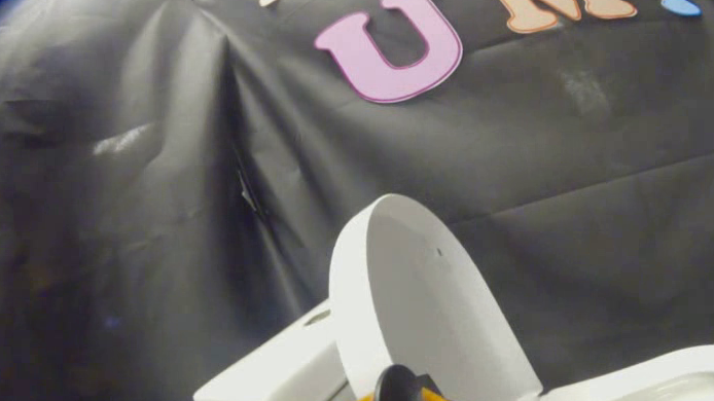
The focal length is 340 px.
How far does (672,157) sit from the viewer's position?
0.457 m

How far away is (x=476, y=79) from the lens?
2.063 ft

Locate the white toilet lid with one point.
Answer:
(423, 288)

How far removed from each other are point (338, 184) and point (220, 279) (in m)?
0.350

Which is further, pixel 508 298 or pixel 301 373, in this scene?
pixel 508 298

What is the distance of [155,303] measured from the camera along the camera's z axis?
1.580ft

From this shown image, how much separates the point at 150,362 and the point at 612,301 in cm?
90.8

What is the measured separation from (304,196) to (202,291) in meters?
0.297

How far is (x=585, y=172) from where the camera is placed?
1.804 feet

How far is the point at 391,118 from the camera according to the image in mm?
713

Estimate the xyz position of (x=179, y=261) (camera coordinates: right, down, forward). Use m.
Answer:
(-0.309, 0.102, 0.517)

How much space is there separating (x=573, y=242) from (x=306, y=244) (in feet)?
1.763

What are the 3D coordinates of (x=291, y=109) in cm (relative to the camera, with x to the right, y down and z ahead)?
(-15.8, -25.4, 77.5)

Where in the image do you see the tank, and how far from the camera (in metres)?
[269,379], 0.173 metres

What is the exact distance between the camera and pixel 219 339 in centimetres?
47.2

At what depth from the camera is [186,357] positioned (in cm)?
44.8

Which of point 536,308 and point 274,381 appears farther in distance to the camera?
point 536,308

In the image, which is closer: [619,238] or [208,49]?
[619,238]

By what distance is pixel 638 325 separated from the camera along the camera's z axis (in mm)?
495
